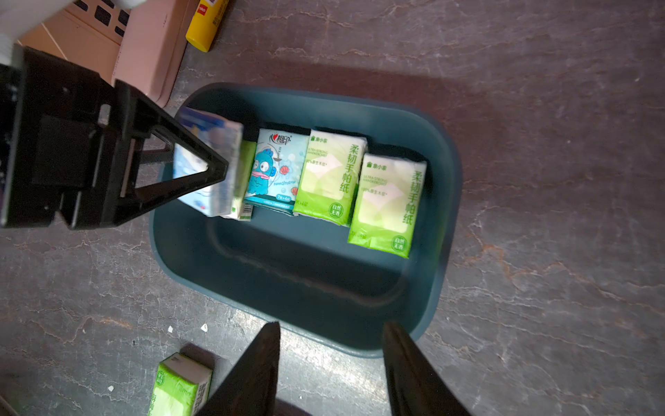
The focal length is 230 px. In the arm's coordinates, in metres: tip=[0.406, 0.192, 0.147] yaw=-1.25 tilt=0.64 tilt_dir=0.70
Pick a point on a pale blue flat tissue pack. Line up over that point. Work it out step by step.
Pale blue flat tissue pack: pixel (215, 133)
Going straight down, the gripper lands at: (366, 279)
Offset right in the image ~ -0.121 m
Offset up in the image ~ 0.120 m
Image right, in the arm's axes = (cos(yaw), sin(yaw)) = (cos(-1.25), sin(-1.25)) = (0.315, -0.949)
Image up, in the arm's axes = (-sin(yaw), cos(yaw)) = (0.949, 0.315)
Move = offset right * image right + offset up * image up = -0.121 * (0.315, -0.949) + 0.120 * (0.949, 0.315) = (0.076, 0.153) m
Goal = tip + move = (0.406, 0.192) + (0.076, 0.153) = (0.482, 0.345) m
Length of the move = sqrt(0.076**2 + 0.153**2) = 0.171 m
Already lined up (within 0.02 m)? 0.171 >= 0.02, so no
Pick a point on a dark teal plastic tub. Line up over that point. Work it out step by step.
Dark teal plastic tub: pixel (305, 259)
Going straight down, the gripper lands at: (366, 279)
Offset right in the image ~ -0.060 m
Offset up in the image ~ 0.016 m
Image right, in the arm's axes = (cos(yaw), sin(yaw)) = (cos(-1.25), sin(-1.25)) = (0.315, -0.949)
Image up, in the arm's axes = (-sin(yaw), cos(yaw)) = (0.949, 0.315)
Move = offset right * image right + offset up * image up = -0.060 * (0.315, -0.949) + 0.016 * (0.949, 0.315) = (-0.004, 0.062) m
Goal = tip + move = (0.406, 0.192) + (-0.004, 0.062) = (0.402, 0.254) m
Length of the move = sqrt((-0.004)**2 + 0.062**2) = 0.062 m
Already lined up (within 0.02 m)? 0.062 >= 0.02, so no
